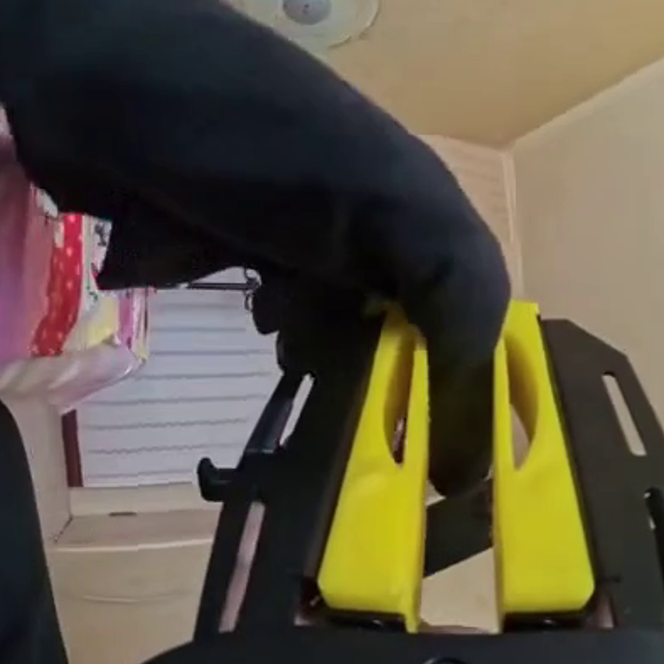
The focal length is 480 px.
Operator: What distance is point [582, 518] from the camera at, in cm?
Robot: approx. 6.5 cm
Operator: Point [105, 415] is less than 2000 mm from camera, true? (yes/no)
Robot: no
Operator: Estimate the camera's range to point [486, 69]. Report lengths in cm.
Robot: approx. 234.1 cm
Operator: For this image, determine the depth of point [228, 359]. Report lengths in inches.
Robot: approx. 106.1 in
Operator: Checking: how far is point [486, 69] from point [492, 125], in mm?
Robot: approx. 699 mm
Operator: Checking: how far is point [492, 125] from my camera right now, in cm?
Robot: approx. 298.7 cm
